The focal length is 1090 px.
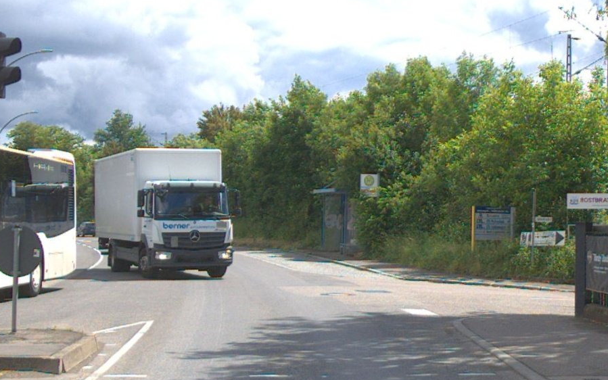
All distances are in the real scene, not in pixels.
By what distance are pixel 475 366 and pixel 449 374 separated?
0.60m

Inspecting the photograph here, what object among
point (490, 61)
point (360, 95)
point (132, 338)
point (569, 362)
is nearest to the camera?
point (569, 362)

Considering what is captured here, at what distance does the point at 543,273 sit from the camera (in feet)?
108

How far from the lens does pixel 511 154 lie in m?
36.7

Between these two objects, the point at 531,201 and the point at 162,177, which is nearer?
the point at 162,177

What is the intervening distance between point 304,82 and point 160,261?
33980mm

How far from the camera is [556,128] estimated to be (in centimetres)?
3495

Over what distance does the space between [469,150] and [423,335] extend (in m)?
23.8

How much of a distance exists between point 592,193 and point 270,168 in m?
32.0

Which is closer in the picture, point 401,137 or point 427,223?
point 427,223

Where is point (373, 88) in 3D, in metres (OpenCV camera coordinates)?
(3.24, -4.52, 50.94)

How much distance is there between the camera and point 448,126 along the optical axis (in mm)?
40389

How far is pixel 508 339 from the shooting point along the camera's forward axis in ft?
44.2

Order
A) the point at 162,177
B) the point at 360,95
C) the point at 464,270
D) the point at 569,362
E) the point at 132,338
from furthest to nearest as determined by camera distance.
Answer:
the point at 360,95 → the point at 464,270 → the point at 162,177 → the point at 132,338 → the point at 569,362

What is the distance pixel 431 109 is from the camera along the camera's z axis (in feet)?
157

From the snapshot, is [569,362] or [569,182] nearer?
[569,362]

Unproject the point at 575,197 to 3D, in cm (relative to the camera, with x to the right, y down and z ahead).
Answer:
(838, 20, 3330)

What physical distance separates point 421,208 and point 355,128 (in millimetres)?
8502

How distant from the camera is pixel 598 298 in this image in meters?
16.7

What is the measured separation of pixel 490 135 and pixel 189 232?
12.3 m

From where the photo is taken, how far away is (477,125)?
3735 cm

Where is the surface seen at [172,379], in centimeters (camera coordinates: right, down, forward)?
(-127, 176, 1065)

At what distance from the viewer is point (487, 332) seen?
1450cm
